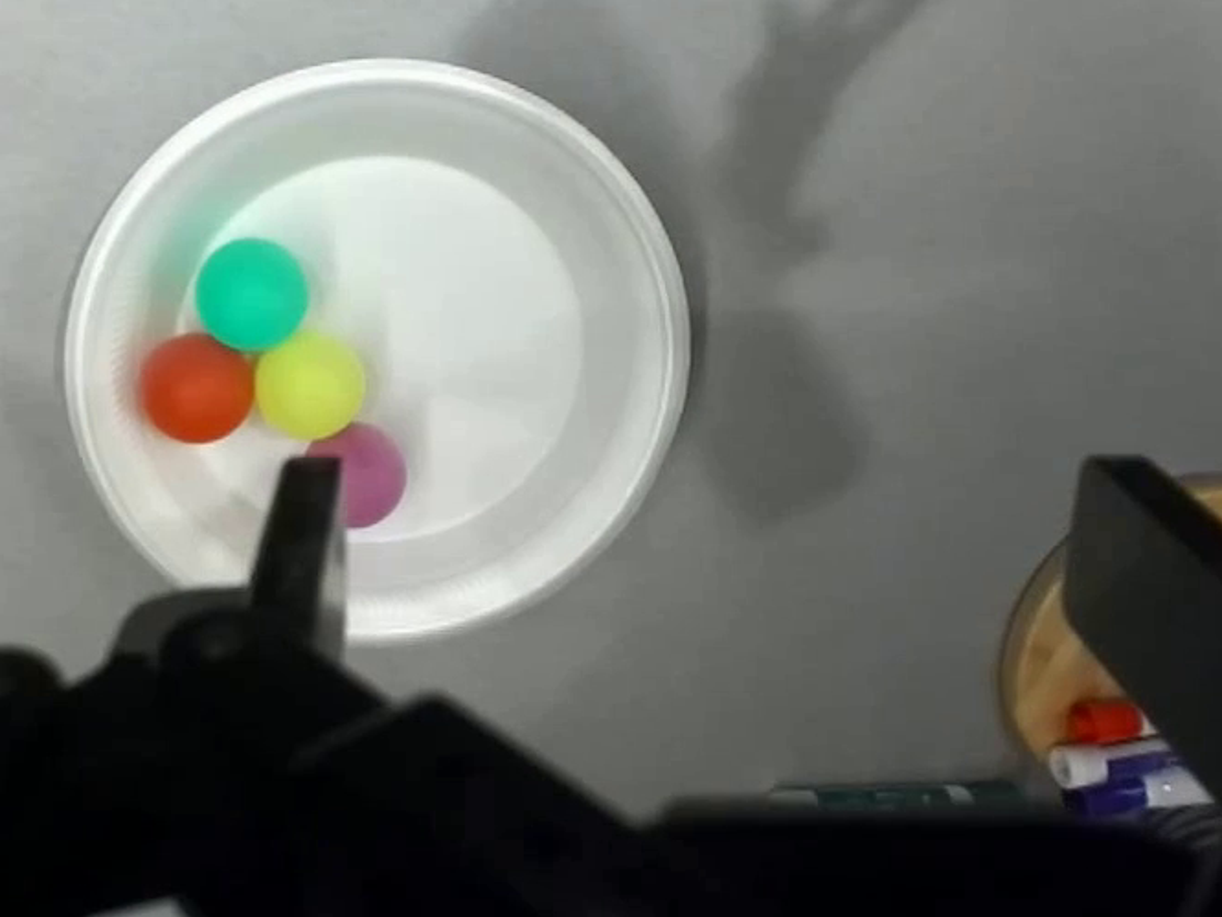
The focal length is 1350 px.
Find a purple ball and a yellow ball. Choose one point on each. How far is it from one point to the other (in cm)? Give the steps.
Purple ball: pixel (373, 497), depth ≈ 48.3 cm
Yellow ball: pixel (309, 373), depth ≈ 47.0 cm
Offset in the image plane ≈ 5.0 cm
Depth offset = 48.3 - 47.0 = 1.3 cm
Distance = √(offset in the image plane² + depth offset²) = √(5.0² + 1.3²) = 5.2 cm
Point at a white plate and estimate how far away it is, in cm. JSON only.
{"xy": [473, 230], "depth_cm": 49.1}
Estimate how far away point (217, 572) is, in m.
0.50
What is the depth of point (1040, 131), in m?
0.52
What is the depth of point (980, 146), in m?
0.52
